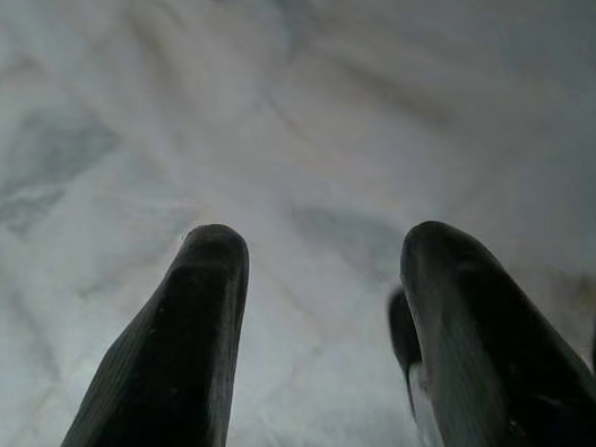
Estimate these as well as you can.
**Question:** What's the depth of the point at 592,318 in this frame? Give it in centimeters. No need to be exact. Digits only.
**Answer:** 60

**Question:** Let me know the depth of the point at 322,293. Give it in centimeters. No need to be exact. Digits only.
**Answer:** 66

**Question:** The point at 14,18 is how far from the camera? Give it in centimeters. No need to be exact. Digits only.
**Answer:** 83

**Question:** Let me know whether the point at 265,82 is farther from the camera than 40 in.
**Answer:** No

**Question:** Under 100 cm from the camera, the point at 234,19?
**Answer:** Yes

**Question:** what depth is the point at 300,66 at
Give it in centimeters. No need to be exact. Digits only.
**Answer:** 69

